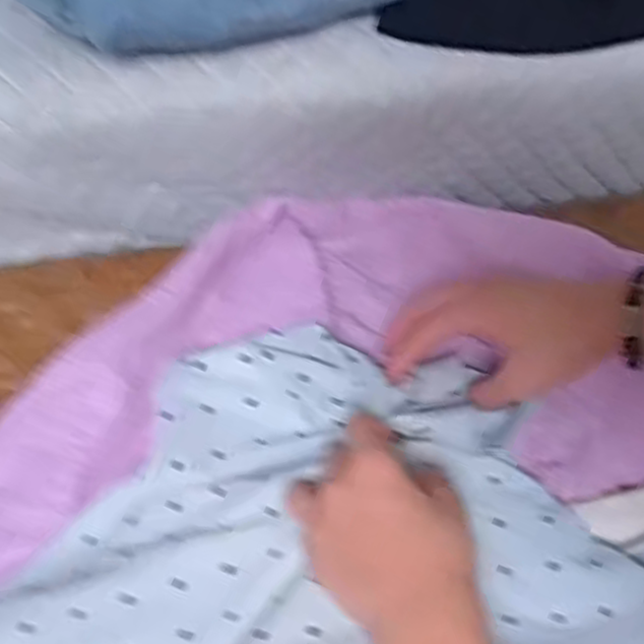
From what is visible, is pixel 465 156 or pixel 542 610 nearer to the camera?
pixel 542 610

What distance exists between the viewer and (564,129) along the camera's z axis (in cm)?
60.3

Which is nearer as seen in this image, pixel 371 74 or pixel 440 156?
pixel 371 74

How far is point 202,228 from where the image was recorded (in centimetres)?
61.3

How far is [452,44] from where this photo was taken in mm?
543

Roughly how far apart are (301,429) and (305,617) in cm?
11.5

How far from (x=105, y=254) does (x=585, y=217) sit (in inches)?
15.82

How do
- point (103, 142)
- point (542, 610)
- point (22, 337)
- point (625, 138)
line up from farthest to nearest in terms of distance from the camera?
point (625, 138)
point (22, 337)
point (103, 142)
point (542, 610)

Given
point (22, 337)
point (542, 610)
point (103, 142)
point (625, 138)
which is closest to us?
point (542, 610)

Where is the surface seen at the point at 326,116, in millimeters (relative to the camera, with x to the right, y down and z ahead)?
(2, -140, 550)

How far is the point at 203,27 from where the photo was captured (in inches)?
18.56

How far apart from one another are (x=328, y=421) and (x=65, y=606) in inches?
7.62

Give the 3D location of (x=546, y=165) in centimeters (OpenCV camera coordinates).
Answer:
(17.7, -12.3, 64.5)

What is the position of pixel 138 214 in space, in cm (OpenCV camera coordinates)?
(-13.6, -7.8, 57.6)

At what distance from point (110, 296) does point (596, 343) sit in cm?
34.9

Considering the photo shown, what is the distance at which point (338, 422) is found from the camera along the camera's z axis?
1.658 ft

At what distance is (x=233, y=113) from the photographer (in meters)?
0.53

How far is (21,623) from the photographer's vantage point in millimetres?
421

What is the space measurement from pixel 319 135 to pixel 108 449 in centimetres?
26.2

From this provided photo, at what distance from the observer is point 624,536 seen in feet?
1.61

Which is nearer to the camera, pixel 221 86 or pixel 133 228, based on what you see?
pixel 221 86

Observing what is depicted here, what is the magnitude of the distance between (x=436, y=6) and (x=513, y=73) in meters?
0.07

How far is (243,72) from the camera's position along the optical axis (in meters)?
0.52
